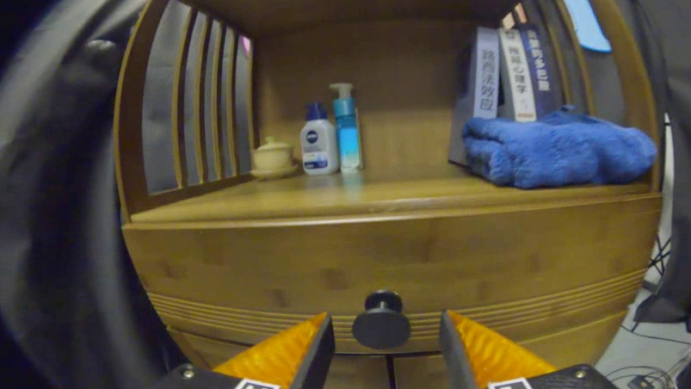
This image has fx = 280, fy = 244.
(1) What's the distance to the white lotion bottle located at (318,139) from the camera position?
Solution: The white lotion bottle located at (318,139) sits about 474 millimetres away.
(2) Can you tell how far the drawer located at (266,277) is from the camera?
Solution: About 210 millimetres from the camera.
(3) please estimate depth for the point at (441,76)
Solution: Depth: 495 millimetres.
(4) How much distance separates the camera from the folded blue towel located at (558,148)?
Solution: Close to 169 millimetres.
(5) Please determine how far apart the tabletop located at (386,195) and the drawer located at (266,277) are.
Solution: The distance is about 121 millimetres.
(6) Need depth of the bamboo cabinet located at (386,268) from the camera.
Solution: Roughly 191 millimetres from the viewpoint.
